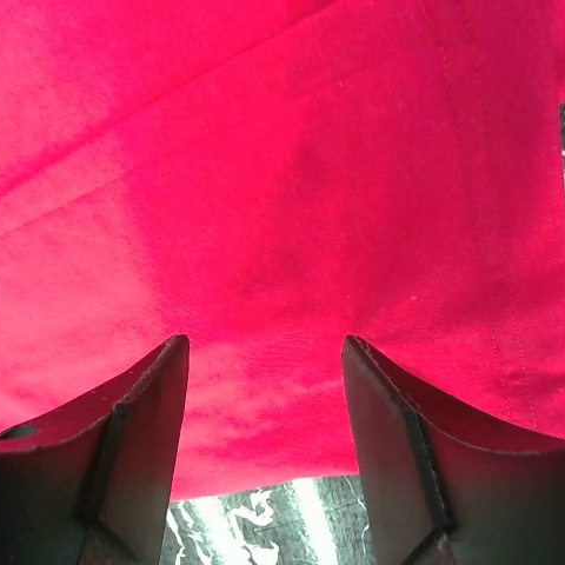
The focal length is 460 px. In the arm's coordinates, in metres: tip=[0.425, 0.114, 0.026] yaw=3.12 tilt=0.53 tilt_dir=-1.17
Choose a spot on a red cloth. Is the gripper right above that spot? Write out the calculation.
Red cloth: at (266, 181)
Where the gripper would land: (273, 328)
Offset right in the picture: about -0.002 m
Offset up in the picture: about 0.051 m
Picture right, in the arm's axes = (cos(yaw), sin(yaw)) = (cos(3.12), sin(3.12)) = (-1.000, 0.022)
Picture up, in the arm's axes = (-sin(yaw), cos(yaw)) = (-0.022, -1.000)
Move = offset right * picture right + offset up * picture up = -0.002 * (-1.000, 0.022) + 0.051 * (-0.022, -1.000) = (0.001, -0.051) m
Goal = tip + move = (0.425, 0.114) + (0.001, -0.051) = (0.426, 0.063) m
Distance to move = sqrt(0.001^2 + (-0.051)^2) = 0.051 m
Lined up (within 0.02 m)? 0.051 >= 0.02, so no
